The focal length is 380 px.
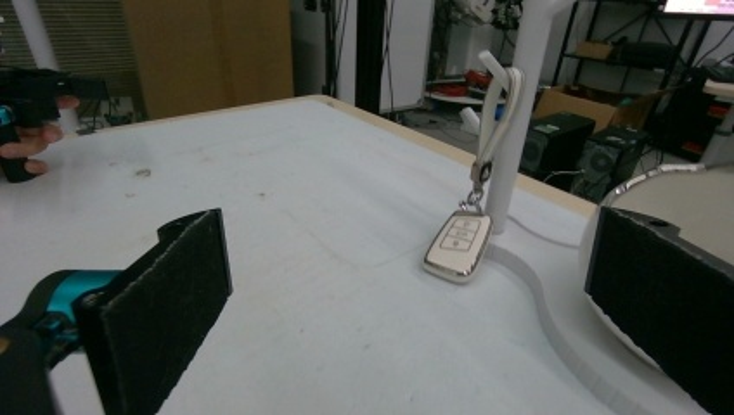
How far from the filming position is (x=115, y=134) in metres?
0.544

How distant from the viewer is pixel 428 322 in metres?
0.259

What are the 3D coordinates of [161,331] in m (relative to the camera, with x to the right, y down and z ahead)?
(-0.033, 0.020, 0.060)

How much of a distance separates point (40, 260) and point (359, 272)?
0.257m

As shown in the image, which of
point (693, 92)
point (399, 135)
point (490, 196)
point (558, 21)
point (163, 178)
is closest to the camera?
point (490, 196)

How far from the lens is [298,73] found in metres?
2.520

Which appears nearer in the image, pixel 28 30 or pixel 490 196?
pixel 490 196

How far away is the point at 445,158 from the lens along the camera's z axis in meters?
0.510

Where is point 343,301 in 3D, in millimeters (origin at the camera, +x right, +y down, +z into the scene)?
(-17, 69, 272)

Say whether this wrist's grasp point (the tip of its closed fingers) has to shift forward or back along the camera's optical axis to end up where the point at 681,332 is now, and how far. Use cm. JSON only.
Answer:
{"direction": "back", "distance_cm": 4.6}

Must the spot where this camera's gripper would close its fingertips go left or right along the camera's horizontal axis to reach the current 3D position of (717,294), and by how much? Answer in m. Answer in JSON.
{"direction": "right", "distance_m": 0.048}

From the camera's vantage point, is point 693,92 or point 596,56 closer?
point 693,92

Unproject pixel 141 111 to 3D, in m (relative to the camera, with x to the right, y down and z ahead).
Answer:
(-1.196, -0.507, 1.984)

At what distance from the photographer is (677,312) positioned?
67mm

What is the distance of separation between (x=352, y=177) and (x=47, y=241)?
295mm

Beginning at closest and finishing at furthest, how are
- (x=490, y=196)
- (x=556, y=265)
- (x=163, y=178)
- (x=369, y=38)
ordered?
(x=556, y=265) → (x=490, y=196) → (x=163, y=178) → (x=369, y=38)

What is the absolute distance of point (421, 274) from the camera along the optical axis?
0.303 m

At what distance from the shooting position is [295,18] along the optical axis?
7.767 feet

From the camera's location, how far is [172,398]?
0.675 ft

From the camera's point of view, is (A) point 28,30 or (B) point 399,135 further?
(A) point 28,30

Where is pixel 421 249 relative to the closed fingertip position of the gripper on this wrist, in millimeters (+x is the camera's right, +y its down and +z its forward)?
(39, 31, 217)

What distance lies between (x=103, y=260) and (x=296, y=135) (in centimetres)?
32.1

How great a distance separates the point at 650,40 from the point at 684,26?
0.179 meters

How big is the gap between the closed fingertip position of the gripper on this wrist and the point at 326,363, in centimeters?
15.0

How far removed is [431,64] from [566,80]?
1074 millimetres

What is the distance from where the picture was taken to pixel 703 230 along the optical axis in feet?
0.777

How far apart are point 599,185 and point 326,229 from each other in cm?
160.6
